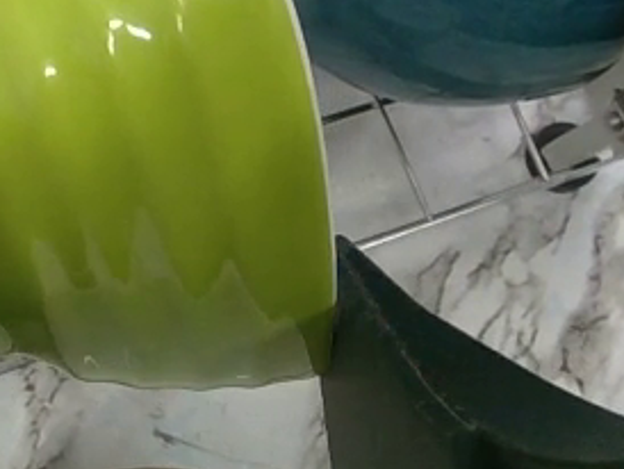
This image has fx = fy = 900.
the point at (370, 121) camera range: 12 inches
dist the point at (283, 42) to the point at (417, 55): 4 inches
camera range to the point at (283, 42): 4 inches
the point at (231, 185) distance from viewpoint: 4 inches
